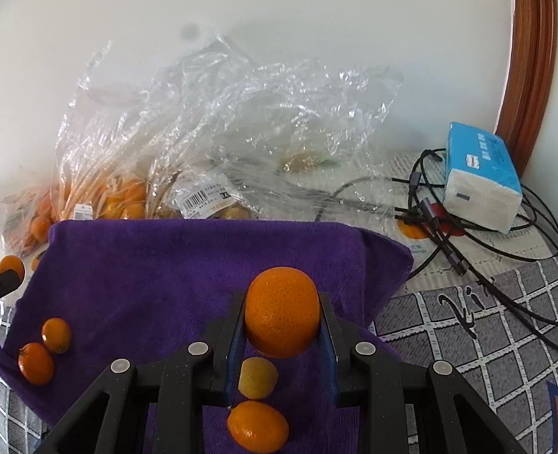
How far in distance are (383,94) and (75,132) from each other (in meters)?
0.362

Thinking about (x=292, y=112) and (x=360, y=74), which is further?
(x=292, y=112)

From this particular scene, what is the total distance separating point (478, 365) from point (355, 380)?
15.0 cm

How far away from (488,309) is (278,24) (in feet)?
1.147

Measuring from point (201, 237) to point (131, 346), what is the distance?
0.111m

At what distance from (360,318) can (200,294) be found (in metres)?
0.126

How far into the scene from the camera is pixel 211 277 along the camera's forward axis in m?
0.209

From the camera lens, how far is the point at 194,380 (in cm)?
6.1

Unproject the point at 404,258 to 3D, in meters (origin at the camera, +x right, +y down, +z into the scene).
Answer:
(0.098, 0.024, 0.185)

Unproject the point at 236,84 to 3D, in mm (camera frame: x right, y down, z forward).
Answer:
(-42, -141, 228)

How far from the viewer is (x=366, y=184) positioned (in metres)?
0.258

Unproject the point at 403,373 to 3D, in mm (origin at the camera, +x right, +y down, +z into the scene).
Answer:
(39, 45, 65)

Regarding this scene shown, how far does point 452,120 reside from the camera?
0.299m

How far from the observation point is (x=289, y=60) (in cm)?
25.2

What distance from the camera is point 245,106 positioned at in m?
0.227

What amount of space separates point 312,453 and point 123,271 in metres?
0.226

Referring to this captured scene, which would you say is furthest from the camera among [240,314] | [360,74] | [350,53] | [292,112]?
[350,53]

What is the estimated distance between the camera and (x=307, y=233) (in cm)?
19.4

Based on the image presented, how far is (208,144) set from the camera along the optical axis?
0.830 feet

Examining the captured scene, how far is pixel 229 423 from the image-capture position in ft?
0.377

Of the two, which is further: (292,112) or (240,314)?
(292,112)

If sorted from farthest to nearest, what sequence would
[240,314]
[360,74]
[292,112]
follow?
[292,112]
[360,74]
[240,314]

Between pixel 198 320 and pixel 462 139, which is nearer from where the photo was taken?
pixel 198 320
